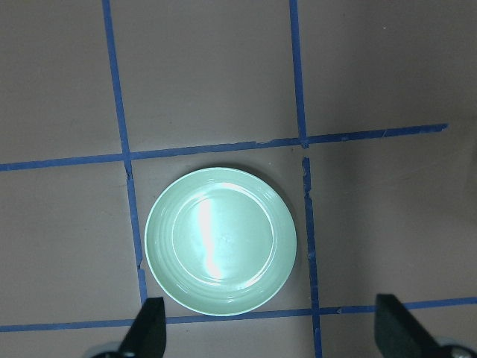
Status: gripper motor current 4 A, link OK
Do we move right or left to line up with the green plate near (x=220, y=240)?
left

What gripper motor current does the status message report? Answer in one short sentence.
The gripper motor current is 4 A.

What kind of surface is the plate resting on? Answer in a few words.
A grey surface with blue grid lines

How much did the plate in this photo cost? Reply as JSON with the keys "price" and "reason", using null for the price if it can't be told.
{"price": null, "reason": "A photo can't show what the plate cost."}

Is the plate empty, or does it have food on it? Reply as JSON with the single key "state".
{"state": "empty"}

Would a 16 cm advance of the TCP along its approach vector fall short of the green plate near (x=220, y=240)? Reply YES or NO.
YES

